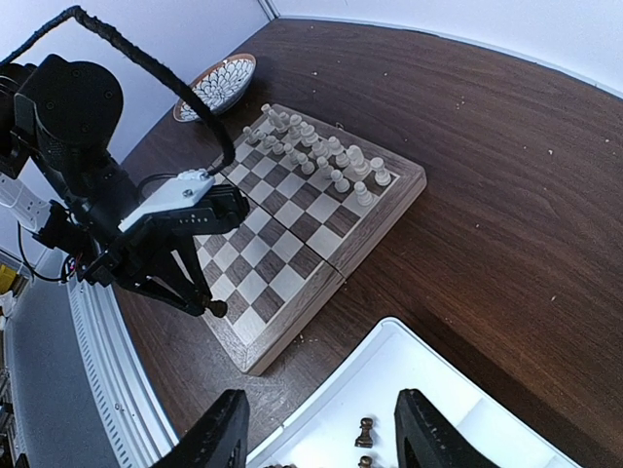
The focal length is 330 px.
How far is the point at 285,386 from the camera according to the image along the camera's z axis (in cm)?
30.9

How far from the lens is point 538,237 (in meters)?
0.277

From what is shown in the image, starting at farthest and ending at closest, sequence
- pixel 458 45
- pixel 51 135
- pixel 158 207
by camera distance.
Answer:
pixel 458 45, pixel 158 207, pixel 51 135

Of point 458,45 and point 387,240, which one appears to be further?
point 458,45

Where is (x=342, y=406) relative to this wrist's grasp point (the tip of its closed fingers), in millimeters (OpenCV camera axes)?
(22, 106, 184)

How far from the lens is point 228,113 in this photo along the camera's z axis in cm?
60.1

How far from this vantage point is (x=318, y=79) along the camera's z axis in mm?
538

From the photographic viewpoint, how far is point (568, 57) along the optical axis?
0.340 metres

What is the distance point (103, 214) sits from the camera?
21.5 cm

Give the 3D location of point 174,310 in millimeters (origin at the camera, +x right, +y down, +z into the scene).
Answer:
(-194, 108, 416)

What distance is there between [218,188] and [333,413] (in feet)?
0.728

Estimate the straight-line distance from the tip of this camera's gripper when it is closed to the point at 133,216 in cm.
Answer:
19.7

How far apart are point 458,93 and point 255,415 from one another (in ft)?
1.554

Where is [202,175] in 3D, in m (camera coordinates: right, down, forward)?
(-0.081, -0.040, 0.224)

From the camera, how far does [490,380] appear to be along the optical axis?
0.239m

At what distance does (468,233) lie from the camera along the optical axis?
31.0 cm

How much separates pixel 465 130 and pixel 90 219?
0.410 meters

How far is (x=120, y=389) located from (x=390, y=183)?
0.463m

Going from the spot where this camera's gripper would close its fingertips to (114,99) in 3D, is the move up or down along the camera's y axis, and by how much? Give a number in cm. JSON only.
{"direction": "up", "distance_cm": 13.5}

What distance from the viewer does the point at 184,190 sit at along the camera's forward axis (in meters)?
0.214

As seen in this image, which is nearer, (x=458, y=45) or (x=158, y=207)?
(x=158, y=207)

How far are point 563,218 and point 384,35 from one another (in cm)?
46.0

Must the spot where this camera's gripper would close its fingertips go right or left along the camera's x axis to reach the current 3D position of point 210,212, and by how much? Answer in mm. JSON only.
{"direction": "left", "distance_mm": 69}

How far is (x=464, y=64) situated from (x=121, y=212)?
48.8 cm

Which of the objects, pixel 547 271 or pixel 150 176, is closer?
pixel 547 271

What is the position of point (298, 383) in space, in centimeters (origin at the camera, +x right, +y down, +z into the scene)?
(-1.8, 15.1, 30.6)

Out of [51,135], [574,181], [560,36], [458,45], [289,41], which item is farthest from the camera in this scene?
[289,41]
